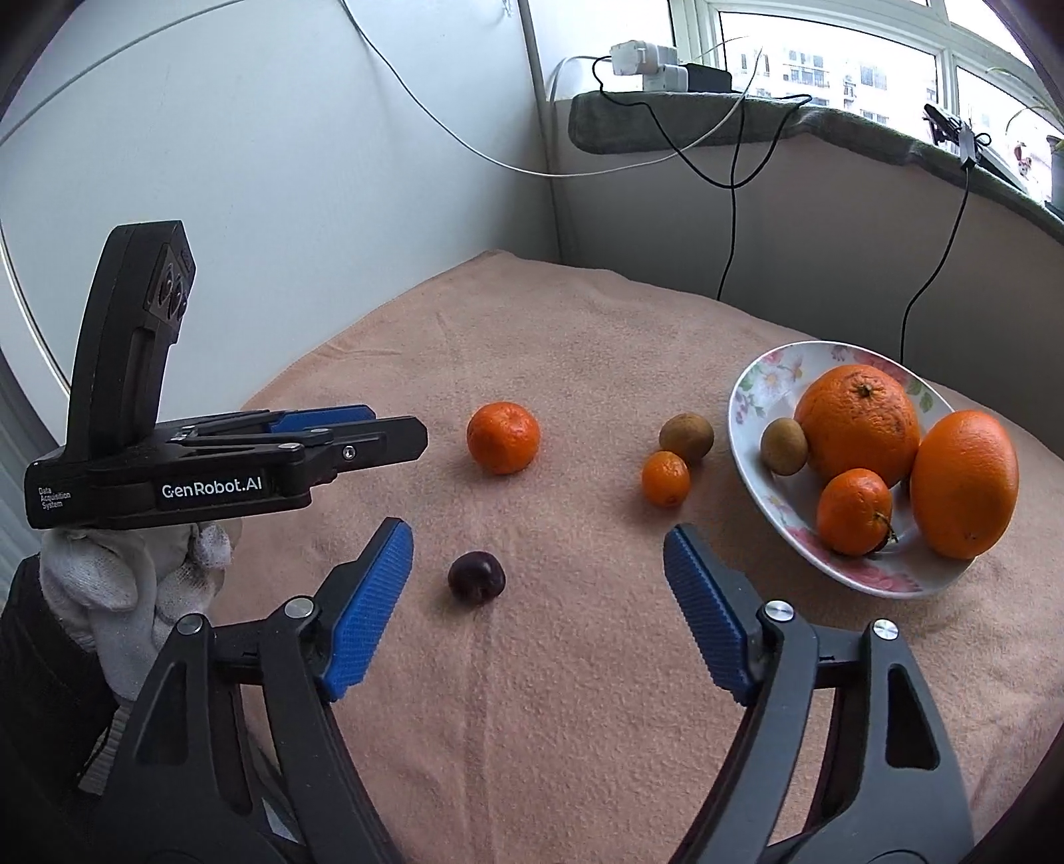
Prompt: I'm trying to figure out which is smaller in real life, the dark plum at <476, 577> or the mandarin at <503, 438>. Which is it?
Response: dark plum

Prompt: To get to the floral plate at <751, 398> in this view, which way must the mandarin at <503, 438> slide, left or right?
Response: right

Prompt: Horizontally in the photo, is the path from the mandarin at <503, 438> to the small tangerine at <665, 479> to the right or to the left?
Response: right

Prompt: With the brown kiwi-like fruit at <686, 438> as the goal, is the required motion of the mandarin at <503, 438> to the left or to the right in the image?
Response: right

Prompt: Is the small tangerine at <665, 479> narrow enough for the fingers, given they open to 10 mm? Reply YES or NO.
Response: NO.

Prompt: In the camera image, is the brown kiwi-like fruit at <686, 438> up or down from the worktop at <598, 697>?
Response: up

